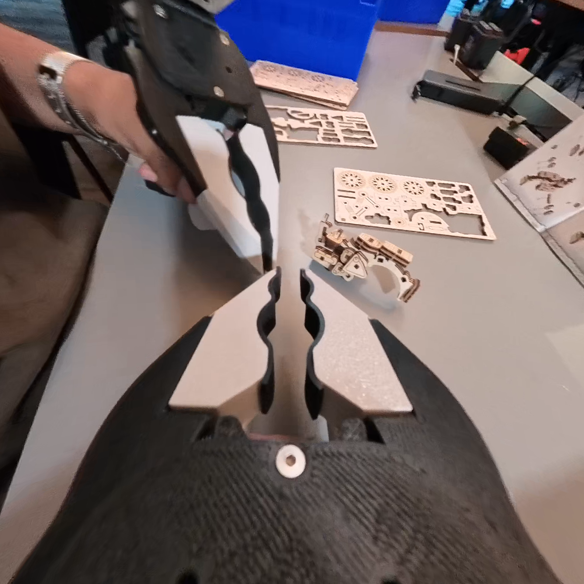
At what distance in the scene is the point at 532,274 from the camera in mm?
233

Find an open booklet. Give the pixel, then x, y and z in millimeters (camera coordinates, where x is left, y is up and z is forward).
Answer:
[550, 189], at (-273, 108, 260)

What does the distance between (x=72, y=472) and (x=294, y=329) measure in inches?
5.76

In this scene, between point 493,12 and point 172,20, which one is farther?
point 493,12

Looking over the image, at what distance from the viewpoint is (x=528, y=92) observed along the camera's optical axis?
0.481m

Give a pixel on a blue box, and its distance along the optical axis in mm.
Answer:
(300, 31), 378 mm

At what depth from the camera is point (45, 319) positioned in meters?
0.144

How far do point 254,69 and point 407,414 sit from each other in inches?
20.57

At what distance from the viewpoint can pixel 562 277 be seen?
23.4cm

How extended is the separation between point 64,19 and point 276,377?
13.454ft

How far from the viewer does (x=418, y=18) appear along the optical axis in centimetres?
64.4

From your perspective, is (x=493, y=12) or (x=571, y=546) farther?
(x=493, y=12)

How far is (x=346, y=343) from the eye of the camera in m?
0.083

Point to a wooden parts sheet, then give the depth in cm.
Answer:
[411, 202], 27.0 cm

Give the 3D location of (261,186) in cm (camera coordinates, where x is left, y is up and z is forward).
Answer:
(2.1, 7.2, 16.8)

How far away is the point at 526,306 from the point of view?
213 millimetres

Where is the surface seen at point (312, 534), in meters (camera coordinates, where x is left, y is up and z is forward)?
(-0.003, -0.041, 0.041)

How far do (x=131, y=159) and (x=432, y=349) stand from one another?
14.00 inches

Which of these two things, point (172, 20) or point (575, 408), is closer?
point (172, 20)

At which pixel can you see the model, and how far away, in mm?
(363,257), 185 mm

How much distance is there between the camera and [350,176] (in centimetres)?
28.4
